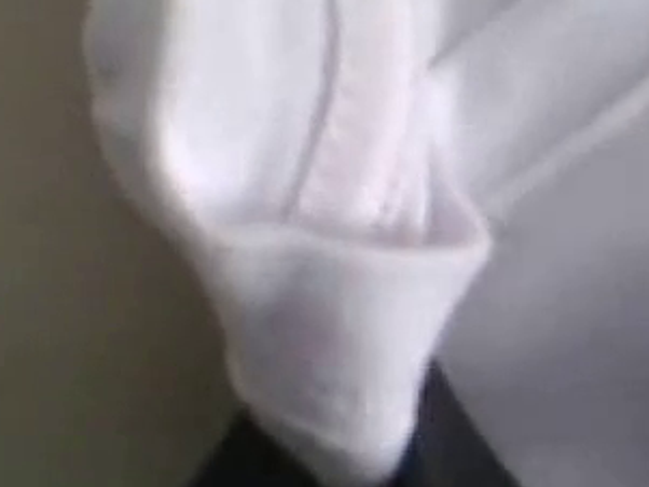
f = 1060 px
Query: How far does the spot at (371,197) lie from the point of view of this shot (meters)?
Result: 0.125 meters
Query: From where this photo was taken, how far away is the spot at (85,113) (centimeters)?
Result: 12.3 centimeters
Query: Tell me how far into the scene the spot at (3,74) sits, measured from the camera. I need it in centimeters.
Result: 11.9 centimeters
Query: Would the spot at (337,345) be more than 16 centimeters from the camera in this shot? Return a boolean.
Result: false
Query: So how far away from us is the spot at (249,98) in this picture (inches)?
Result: 4.8 inches
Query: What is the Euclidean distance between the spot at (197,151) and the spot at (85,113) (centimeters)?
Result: 1.4 centimeters
